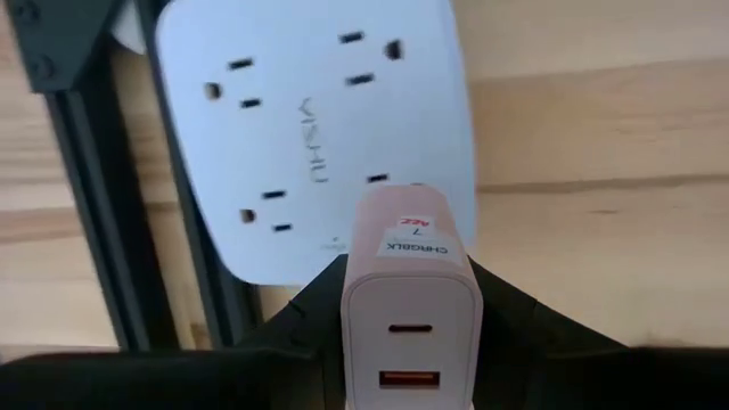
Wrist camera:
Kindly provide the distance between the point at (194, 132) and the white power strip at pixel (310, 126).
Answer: Approx. 0.044 metres.
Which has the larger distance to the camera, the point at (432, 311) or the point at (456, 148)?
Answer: The point at (456, 148).
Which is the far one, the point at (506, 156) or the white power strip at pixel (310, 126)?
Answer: The point at (506, 156).
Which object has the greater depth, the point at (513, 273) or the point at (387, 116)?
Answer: The point at (513, 273).
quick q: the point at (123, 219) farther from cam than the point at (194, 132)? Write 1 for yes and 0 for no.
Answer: 1
